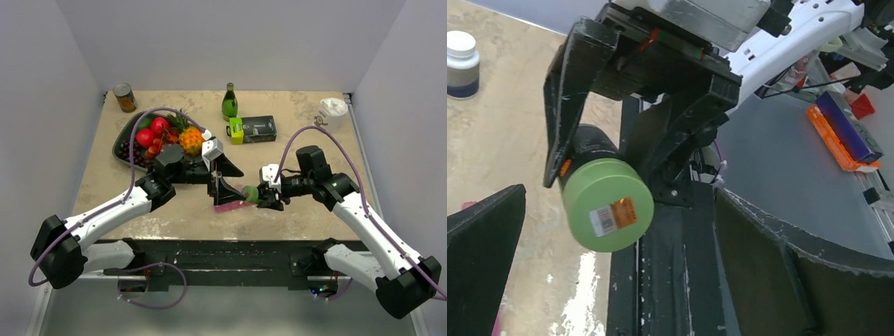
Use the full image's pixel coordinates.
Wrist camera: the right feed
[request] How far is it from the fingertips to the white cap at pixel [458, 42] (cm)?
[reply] 37.1 cm
